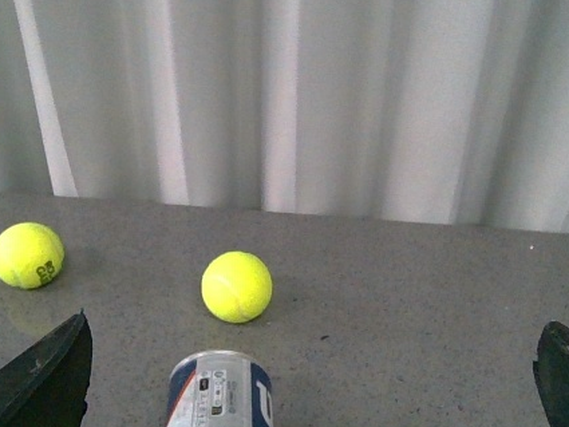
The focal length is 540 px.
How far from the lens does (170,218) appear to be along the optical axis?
0.698 meters

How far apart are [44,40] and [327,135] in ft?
1.170

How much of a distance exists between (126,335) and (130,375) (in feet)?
0.173

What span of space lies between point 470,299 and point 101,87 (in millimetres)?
514

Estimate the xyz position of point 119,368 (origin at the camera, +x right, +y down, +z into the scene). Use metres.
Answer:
(-0.146, 0.138, 0.467)

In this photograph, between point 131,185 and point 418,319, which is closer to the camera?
point 418,319

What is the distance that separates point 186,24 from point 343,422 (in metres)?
0.447

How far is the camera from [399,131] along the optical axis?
0.664m

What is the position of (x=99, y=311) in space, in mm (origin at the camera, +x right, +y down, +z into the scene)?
(-187, 99, 531)

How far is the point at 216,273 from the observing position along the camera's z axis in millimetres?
503

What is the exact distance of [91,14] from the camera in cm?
62.8

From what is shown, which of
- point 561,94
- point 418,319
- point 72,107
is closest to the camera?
point 418,319

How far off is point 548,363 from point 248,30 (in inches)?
23.05

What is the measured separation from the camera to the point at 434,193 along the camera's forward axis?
0.696 metres

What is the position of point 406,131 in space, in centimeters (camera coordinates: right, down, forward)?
(14.9, -10.0, 66.0)

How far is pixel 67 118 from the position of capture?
67.6 centimetres

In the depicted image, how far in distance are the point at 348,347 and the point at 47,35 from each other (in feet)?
1.607

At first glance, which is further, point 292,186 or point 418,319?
point 292,186

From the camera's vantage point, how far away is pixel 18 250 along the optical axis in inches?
20.72

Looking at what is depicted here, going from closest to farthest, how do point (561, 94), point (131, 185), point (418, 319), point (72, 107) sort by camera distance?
point (418, 319) → point (561, 94) → point (72, 107) → point (131, 185)

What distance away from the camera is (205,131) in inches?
26.66

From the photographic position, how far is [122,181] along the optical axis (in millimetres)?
757

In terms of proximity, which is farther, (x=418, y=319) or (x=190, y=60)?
(x=190, y=60)
